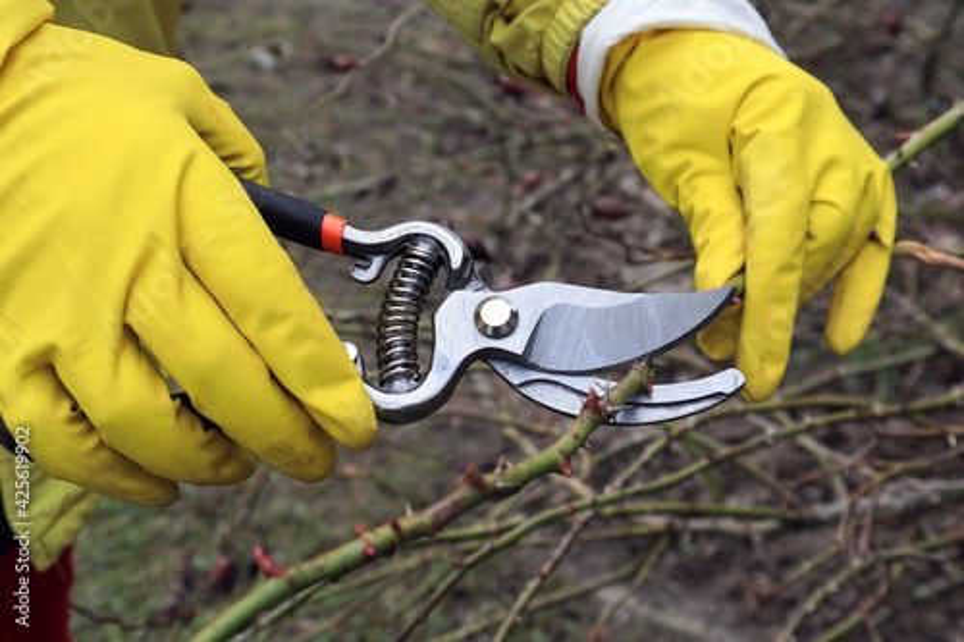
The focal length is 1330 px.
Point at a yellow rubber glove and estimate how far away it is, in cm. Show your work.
Position in the image: (758, 186)
Edges: (666, 31), (851, 347)
Apparent span = √((851 − 666)² + (347 − 31)²) = 366 px
Real span ≈ 11.1 cm
Depth = focal length × real span / apparent span = 1330 × 11.1 / 366 = 40.3 cm
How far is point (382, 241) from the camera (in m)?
0.378
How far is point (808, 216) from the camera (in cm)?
39.6
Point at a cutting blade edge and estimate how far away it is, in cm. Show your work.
Position in the image: (617, 328)
Edges: (523, 351), (729, 303)
Apparent span = √((729 − 523)² + (351 − 303)²) = 212 px
Real span ≈ 5.9 cm
Depth = focal length × real span / apparent span = 1330 × 5.9 / 212 = 37.0 cm
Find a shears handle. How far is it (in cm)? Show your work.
Position in the image: (297, 218)
Edges: (241, 184), (346, 251)
Apparent span = √((346 − 241)² + (251 − 184)²) = 125 px
Real span ≈ 3.5 cm
Depth = focal length × real span / apparent span = 1330 × 3.5 / 125 = 37.2 cm
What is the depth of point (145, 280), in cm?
34.6
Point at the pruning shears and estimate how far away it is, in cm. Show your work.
Position in the image: (502, 322)
Edges: (251, 199), (741, 388)
Apparent span = √((741 − 251)² + (388 − 199)²) = 525 px
Real span ≈ 14.7 cm
Depth = focal length × real span / apparent span = 1330 × 14.7 / 525 = 37.2 cm
